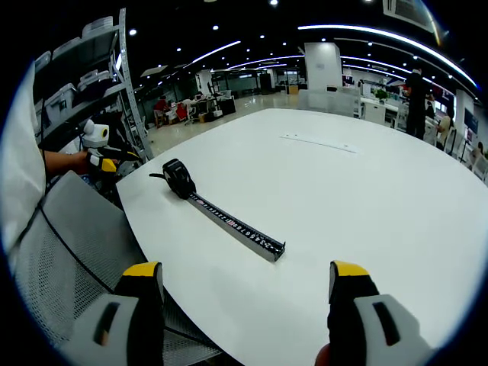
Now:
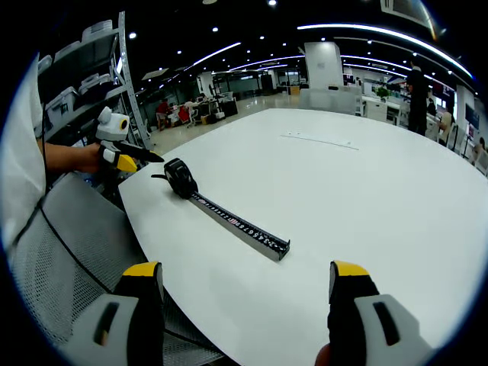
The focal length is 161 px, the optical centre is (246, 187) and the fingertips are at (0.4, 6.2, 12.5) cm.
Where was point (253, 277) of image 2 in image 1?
[250, 277]
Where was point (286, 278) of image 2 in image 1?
[282, 279]
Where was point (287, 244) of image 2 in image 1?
[282, 245]
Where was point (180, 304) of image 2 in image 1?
[179, 303]
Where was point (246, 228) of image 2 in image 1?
[243, 229]
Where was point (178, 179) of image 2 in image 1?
[177, 179]
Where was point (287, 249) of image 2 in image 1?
[283, 251]
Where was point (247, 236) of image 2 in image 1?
[244, 237]
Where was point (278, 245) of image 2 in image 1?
[274, 246]
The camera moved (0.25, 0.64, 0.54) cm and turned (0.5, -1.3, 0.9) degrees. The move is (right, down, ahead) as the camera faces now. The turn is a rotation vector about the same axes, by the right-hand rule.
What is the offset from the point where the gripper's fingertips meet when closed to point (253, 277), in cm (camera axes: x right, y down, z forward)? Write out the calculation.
Match in image 1: (250, 277)
Lens distortion: too large to triangulate
Estimated depth ~ 18.9 cm
Right of the camera ~ 0.9 cm
Down from the camera ~ 11.8 cm
From the fingertips = (right, down, depth) - fingertips = (0.9, 11.8, 18.9) - (0.4, 6.2, 12.5) = (0.5, 5.6, 6.4) cm
Between the fingers? no
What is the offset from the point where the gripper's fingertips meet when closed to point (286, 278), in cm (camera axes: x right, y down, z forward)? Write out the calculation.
Match in image 1: (282, 279)
Lens distortion: too large to triangulate
Estimated depth ~ 17.9 cm
Right of the camera ~ 5.1 cm
Down from the camera ~ 11.7 cm
From the fingertips = (right, down, depth) - fingertips = (5.1, 11.7, 17.9) - (0.4, 6.2, 12.5) = (4.7, 5.5, 5.4) cm
Between the fingers? no
